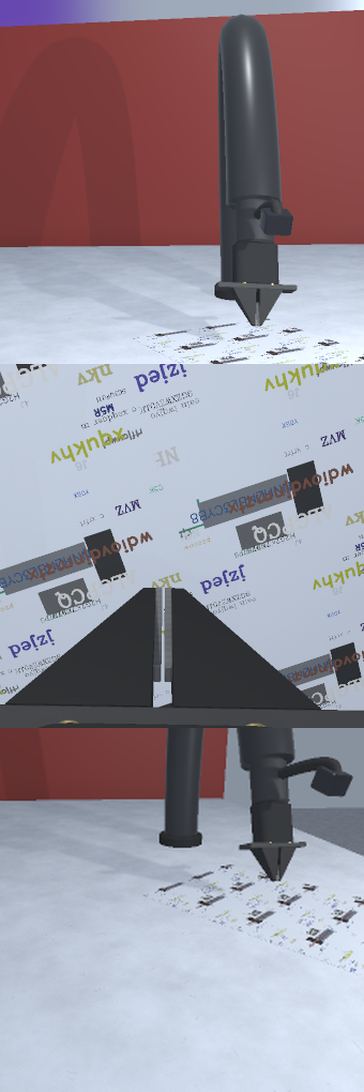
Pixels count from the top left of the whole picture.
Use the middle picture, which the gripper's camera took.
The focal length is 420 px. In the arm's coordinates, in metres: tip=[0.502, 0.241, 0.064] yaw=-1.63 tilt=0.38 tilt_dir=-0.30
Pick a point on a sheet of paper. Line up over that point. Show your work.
Sheet of paper: pixel (113, 499)
Going straight down, the gripper lands at: (155, 559)
Error right in the picture ≈ -0.015 m
Error up in the picture ≈ 0.023 m
Picture right, in the arm's axes = (cos(yaw), sin(yaw)) = (cos(-1.63), sin(-1.63)) = (-0.059, -0.998)
Picture up, in the arm's axes = (-sin(yaw), cos(yaw)) = (0.998, -0.059)
Move = error right × picture right + error up × picture up = -0.015 × (-0.059, -0.998) + 0.023 × (0.998, -0.059) = (0.024, 0.014) m
New position = tip + move = (0.502, 0.241) + (0.024, 0.014) = (0.526, 0.255) m
Distance to move = √(0.024² + 0.014²) = 0.028 m
Lined up before the move (within 0.02 m)? 0.028 ≥ 0.02, so no
